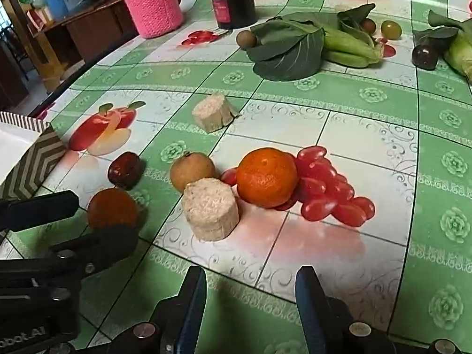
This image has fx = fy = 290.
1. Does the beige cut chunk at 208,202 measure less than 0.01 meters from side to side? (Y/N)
N
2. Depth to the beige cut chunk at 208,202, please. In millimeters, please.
151
